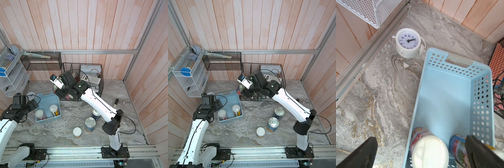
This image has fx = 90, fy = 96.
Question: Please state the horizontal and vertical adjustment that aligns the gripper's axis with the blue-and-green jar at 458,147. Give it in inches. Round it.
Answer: right by 4; down by 6

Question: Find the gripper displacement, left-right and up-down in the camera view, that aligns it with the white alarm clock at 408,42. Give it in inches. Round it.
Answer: left by 2; up by 3

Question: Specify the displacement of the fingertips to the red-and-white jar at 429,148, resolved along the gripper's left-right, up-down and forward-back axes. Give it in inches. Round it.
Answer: right by 1; down by 3; forward by 1

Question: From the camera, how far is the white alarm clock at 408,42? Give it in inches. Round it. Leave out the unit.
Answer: 13

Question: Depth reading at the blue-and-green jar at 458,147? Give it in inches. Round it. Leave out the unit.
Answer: 9

